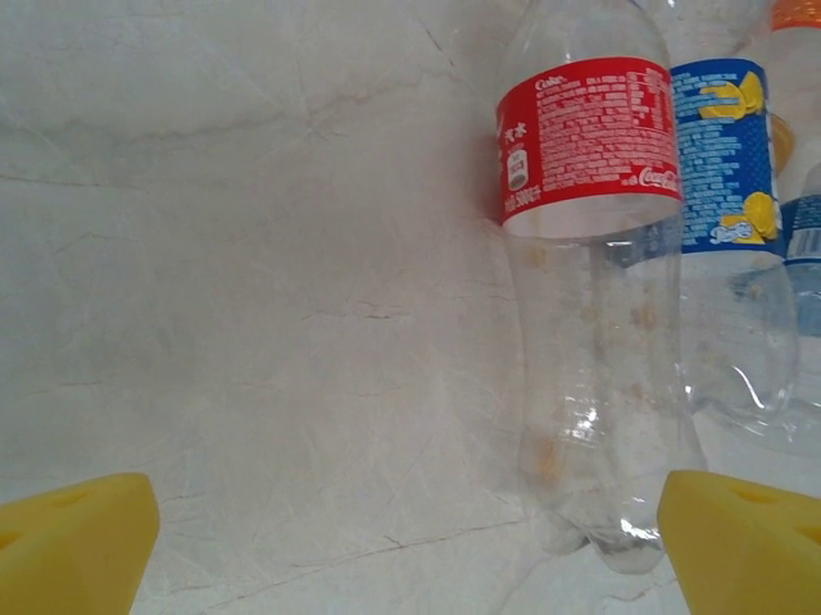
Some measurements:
Query: Someone told to hand over the left one of the blue label located at (x=722, y=118) and the red label located at (x=585, y=128), as seen in this photo, gives the blue label located at (x=722, y=118). Was that wrong? Answer in JSON.
Result: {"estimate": "yes"}
Query: If you removed whichever of the blue-capped bottle located at (x=739, y=338) or the red label located at (x=585, y=128) is further left in the image, which would remain? Answer in JSON.
Result: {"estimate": "the blue-capped bottle"}
